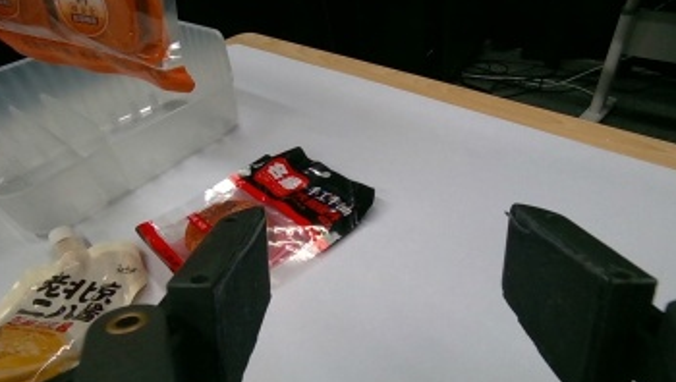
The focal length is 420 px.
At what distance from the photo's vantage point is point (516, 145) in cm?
37.5

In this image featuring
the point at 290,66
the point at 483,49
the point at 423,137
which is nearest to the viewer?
the point at 423,137

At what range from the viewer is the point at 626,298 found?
64 mm

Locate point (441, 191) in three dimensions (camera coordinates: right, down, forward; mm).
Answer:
(84, 1, 337)

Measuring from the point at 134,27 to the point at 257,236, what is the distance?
0.821 feet

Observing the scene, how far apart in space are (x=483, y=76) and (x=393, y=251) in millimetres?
1872

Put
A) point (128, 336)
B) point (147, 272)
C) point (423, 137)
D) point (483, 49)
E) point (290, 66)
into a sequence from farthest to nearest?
1. point (483, 49)
2. point (290, 66)
3. point (423, 137)
4. point (147, 272)
5. point (128, 336)

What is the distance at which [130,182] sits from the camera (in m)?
0.374

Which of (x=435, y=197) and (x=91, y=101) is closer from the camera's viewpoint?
(x=435, y=197)

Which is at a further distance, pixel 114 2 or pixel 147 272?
pixel 147 272

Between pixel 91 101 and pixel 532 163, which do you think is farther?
pixel 91 101

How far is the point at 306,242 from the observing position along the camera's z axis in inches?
11.70

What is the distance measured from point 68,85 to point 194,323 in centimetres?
45.3

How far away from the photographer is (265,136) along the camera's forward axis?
16.91 inches

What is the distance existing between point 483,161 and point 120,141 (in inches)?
12.00

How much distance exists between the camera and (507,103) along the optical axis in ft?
1.541

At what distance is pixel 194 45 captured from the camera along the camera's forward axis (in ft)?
1.421

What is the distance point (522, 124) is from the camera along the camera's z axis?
1.383 ft

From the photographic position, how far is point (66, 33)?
29.1cm

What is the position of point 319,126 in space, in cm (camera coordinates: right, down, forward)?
(-1.8, -6.6, 43.5)

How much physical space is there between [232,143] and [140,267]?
0.553 feet

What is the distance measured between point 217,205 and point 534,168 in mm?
259

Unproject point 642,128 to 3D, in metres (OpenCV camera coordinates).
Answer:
(1.109, -0.229, 1.493)
